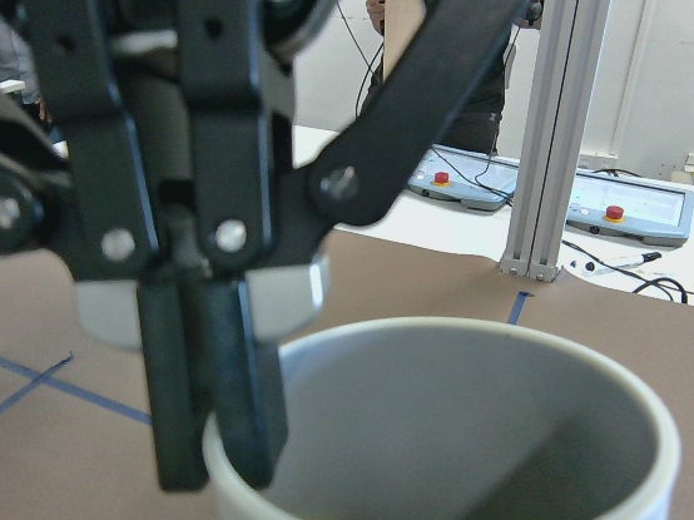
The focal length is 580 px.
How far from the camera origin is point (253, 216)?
0.11 meters

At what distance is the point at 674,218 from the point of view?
1.03 meters

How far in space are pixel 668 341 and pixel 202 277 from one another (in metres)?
0.62

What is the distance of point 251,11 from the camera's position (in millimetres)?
99

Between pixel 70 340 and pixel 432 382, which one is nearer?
pixel 432 382

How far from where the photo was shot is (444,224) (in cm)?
106.9

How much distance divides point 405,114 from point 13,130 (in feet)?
0.27

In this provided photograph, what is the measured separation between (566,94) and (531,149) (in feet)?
0.23

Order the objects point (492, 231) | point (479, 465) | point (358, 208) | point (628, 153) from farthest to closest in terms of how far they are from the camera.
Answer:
point (628, 153)
point (492, 231)
point (479, 465)
point (358, 208)

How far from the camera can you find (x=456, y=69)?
99 mm

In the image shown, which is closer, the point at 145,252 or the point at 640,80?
the point at 145,252

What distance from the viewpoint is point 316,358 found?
0.15 m

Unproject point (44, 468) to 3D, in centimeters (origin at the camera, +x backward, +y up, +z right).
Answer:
(-47.7, -16.8, -24.4)

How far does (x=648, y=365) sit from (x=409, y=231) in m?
0.53

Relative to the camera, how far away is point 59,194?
119 mm

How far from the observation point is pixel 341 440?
15.2 centimetres

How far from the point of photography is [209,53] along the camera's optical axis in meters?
0.10

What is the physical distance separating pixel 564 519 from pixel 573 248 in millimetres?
919

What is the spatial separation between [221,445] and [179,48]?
76mm

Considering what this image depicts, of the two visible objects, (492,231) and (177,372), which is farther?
(492,231)

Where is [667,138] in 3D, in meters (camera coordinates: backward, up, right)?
(-2.304, 0.493, 1.299)

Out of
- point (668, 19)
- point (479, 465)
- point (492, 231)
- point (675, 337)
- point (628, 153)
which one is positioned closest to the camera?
point (479, 465)

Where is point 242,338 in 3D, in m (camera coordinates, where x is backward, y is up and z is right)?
(-0.119, -0.016, -0.021)
